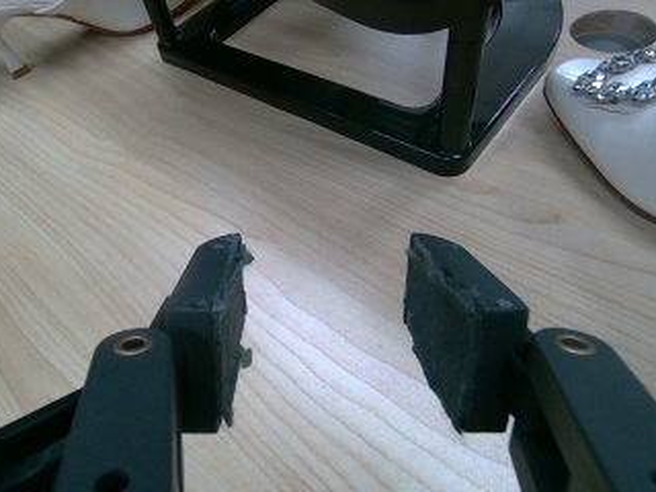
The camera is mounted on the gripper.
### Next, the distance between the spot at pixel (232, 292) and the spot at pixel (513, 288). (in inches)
6.5

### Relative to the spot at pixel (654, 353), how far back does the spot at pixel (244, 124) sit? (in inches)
4.3

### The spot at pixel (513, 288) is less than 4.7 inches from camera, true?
no

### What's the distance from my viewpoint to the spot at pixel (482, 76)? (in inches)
10.9

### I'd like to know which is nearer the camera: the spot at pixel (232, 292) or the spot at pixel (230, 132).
spot at pixel (232, 292)

